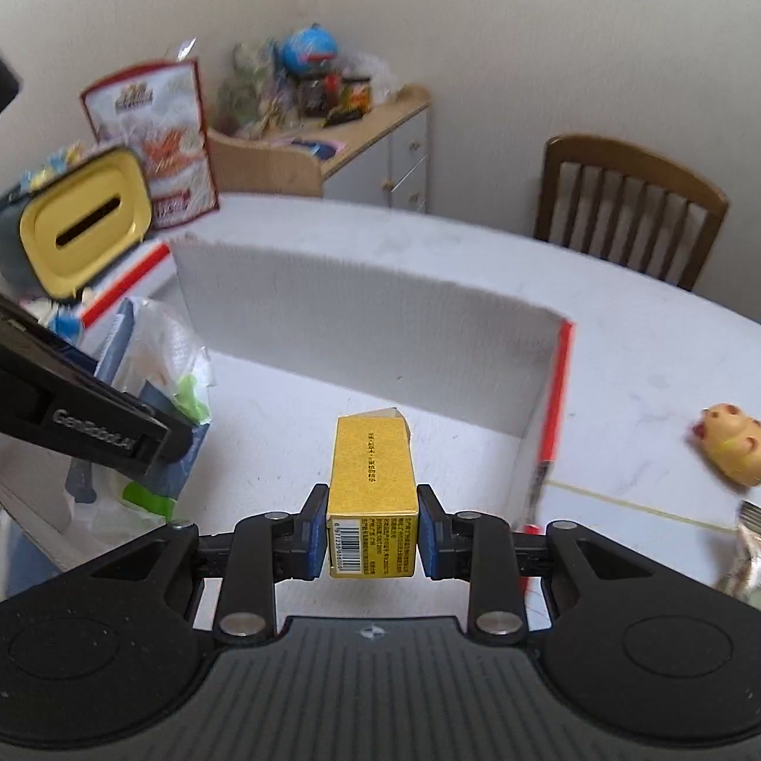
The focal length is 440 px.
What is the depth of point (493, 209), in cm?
106.5
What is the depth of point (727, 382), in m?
0.32
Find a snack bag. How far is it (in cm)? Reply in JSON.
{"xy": [146, 106], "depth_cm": 40.1}
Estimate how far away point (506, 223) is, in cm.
107.9
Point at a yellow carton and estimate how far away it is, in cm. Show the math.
Position in the image: (374, 500)
Edges: (329, 493), (415, 493)
Apparent size = 415 − 329 = 86 px
True size ≈ 2.4 cm
Depth = focal length × true size / apparent size = 440 × 2.4 / 86 = 12.3 cm
